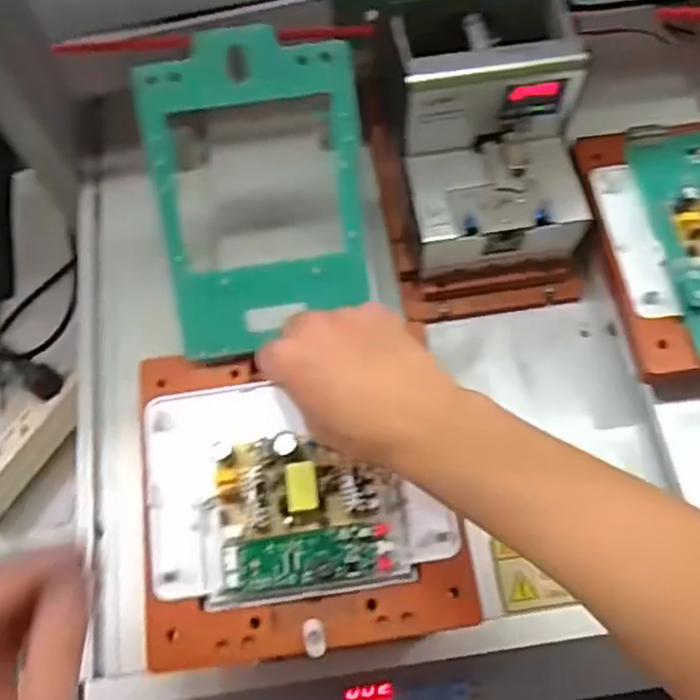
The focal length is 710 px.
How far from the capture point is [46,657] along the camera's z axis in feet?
0.929

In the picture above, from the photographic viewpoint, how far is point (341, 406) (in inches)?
14.77

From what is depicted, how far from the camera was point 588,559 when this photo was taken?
31.9cm

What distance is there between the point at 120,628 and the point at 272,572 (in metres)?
0.133

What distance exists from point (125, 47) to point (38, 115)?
0.143m

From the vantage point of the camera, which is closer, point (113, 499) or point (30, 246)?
point (113, 499)

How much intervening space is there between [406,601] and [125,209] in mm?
393

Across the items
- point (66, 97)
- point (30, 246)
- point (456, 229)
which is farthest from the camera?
point (30, 246)

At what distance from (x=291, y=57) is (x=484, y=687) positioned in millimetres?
431

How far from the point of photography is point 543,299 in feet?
1.842

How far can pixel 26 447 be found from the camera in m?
0.625

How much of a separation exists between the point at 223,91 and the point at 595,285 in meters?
0.319

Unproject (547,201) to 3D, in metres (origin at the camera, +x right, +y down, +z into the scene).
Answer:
(0.140, -0.105, 0.505)

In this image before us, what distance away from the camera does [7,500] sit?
0.622 metres

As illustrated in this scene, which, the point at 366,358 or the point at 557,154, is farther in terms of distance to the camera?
the point at 557,154

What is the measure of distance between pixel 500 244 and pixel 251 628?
30.9cm

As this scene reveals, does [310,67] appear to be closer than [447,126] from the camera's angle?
Yes

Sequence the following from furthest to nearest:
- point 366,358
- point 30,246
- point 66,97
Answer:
1. point 30,246
2. point 66,97
3. point 366,358

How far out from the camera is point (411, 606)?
423 mm

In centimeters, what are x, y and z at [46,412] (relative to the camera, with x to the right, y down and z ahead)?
(-27.0, 5.6, 63.3)

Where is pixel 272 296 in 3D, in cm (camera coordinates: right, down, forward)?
(-5.1, -3.6, 47.0)

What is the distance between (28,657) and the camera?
28.1 cm

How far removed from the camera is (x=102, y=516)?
1.659 ft
